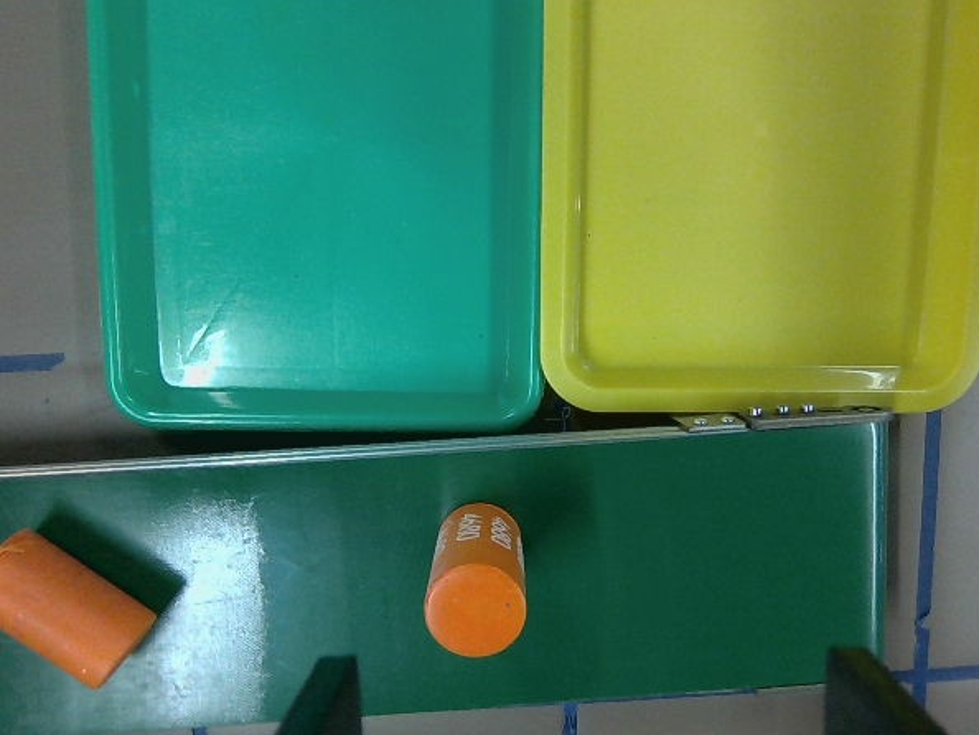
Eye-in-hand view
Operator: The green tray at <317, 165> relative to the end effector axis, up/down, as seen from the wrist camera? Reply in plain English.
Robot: The end-effector-frame vertical offset from the gripper line to the green tray at <317, 165> comes out to 15.8 centimeters up.
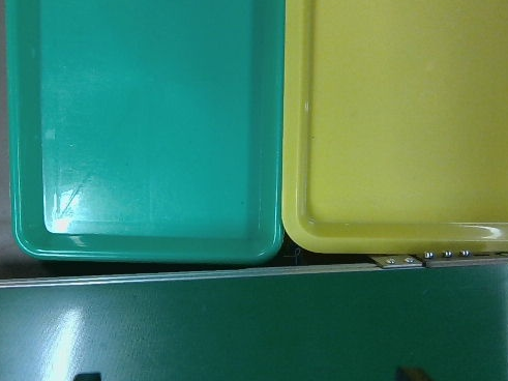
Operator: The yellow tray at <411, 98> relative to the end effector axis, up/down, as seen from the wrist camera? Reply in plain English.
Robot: The end-effector-frame vertical offset from the gripper line to the yellow tray at <411, 98> comes out to 12.5 centimeters up.
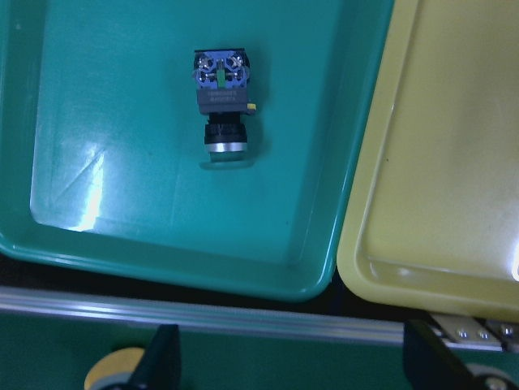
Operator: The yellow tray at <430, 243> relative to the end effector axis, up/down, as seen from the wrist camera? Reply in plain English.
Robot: The end-effector-frame vertical offset from the gripper line to the yellow tray at <430, 243> comes out to 0.4 centimeters up.
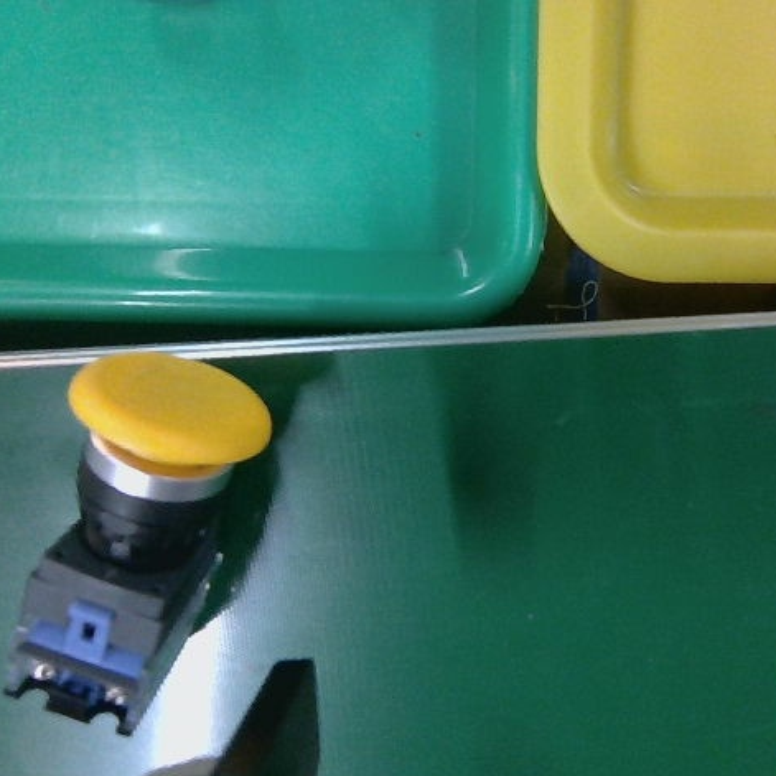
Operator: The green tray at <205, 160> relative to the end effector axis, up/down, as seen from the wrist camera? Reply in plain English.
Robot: The end-effector-frame vertical offset from the gripper line to the green tray at <205, 160> comes out to 12.1 centimeters up.
